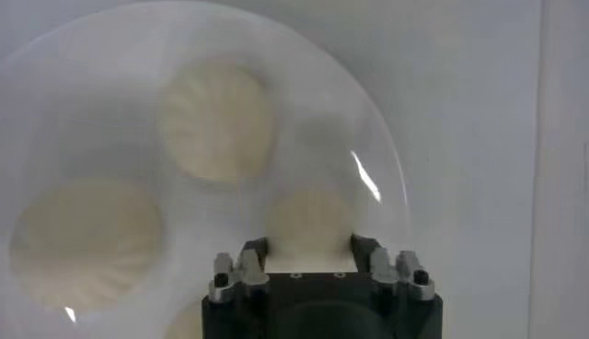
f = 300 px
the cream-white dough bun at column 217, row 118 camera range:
0.224 meters
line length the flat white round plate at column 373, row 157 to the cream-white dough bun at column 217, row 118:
0.128 meters
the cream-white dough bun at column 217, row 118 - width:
0.083 meters
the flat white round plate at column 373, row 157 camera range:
0.252 meters
